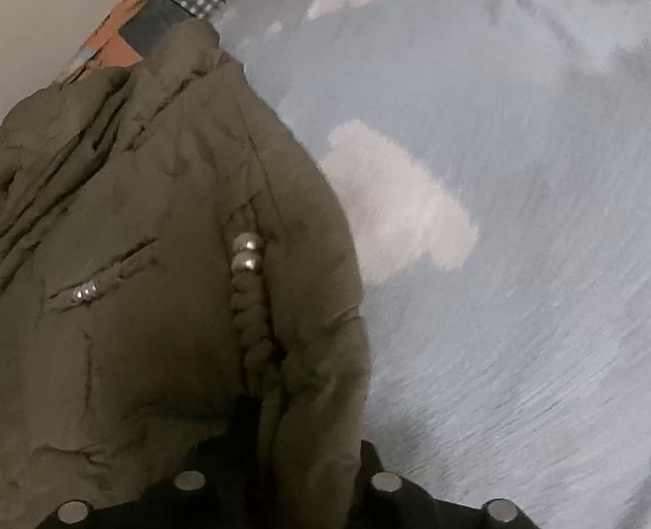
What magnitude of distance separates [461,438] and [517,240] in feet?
0.228

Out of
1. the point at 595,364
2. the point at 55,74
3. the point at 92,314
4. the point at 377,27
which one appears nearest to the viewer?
the point at 595,364

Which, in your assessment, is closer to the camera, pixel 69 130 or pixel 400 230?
pixel 400 230

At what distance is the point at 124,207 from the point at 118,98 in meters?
0.197

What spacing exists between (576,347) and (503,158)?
3.12 inches

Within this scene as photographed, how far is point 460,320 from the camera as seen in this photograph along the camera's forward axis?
0.123 metres

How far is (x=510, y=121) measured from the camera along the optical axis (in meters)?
0.148

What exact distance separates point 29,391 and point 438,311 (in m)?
0.241

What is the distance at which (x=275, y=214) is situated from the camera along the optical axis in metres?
0.140

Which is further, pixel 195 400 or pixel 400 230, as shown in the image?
pixel 400 230

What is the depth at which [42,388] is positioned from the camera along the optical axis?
0.174 meters

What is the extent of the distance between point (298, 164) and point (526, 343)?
0.356ft

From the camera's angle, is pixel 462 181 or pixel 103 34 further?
pixel 103 34

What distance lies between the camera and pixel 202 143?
193 mm

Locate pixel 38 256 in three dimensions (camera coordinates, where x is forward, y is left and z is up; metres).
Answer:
(0.292, 0.269, 0.015)

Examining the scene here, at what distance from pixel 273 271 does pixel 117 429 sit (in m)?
0.098

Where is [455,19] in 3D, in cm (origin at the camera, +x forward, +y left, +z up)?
(20.7, -9.0, 16.2)

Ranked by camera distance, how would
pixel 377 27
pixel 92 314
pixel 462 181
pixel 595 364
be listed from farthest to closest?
1. pixel 377 27
2. pixel 92 314
3. pixel 462 181
4. pixel 595 364

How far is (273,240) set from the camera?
0.445 feet

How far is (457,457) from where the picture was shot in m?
0.103

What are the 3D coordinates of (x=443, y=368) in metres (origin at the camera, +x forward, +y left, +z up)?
(0.118, -0.039, -0.033)

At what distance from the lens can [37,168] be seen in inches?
11.26

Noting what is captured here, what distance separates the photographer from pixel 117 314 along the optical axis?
0.535 ft
